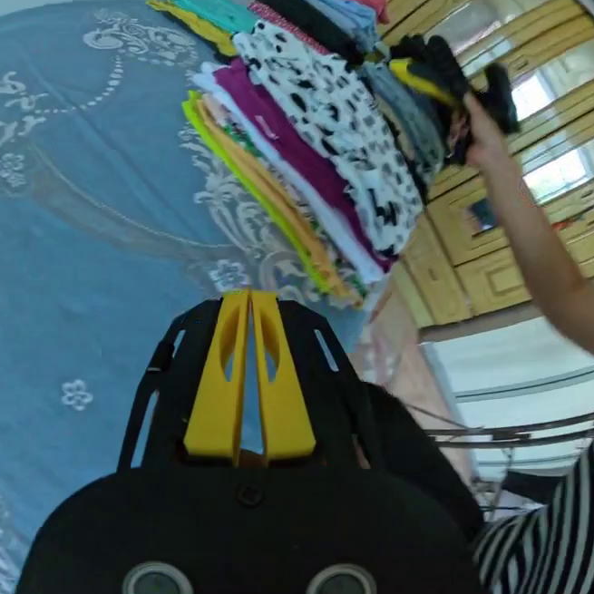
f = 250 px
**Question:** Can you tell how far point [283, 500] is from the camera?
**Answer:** 1.8 in

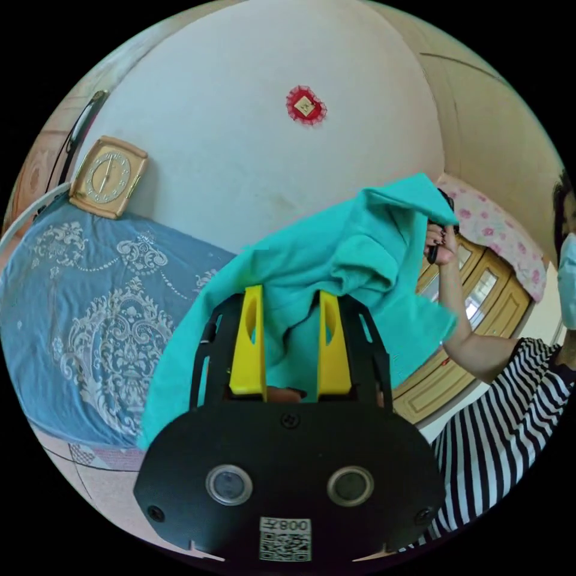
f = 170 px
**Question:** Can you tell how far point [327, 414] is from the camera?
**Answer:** 1.9 in

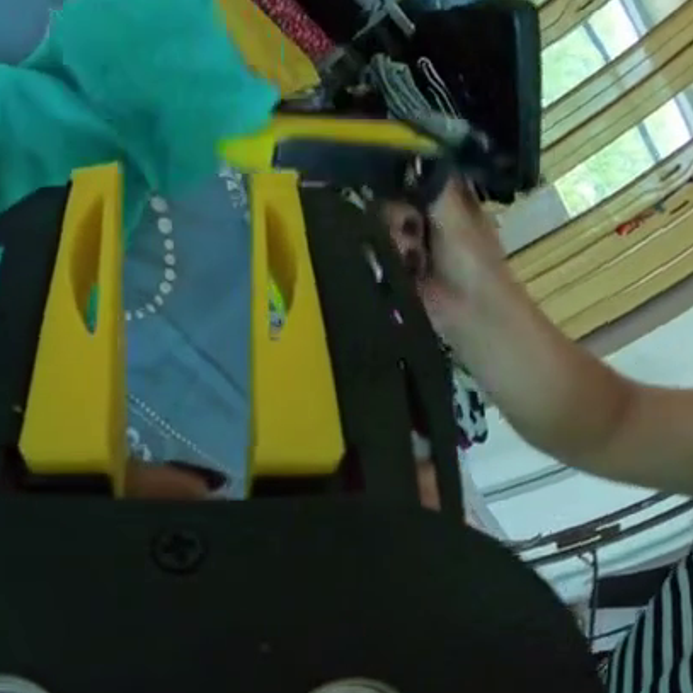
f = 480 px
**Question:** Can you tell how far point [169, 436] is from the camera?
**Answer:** 13.0 in

